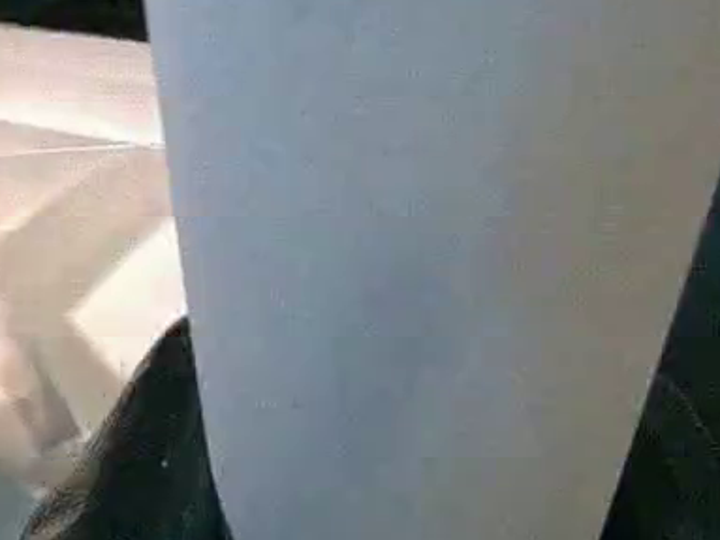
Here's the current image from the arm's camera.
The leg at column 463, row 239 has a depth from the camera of 50mm.
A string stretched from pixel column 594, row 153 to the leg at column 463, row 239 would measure 10mm.
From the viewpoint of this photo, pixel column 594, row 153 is 48mm away.
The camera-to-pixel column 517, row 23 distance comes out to 43mm.
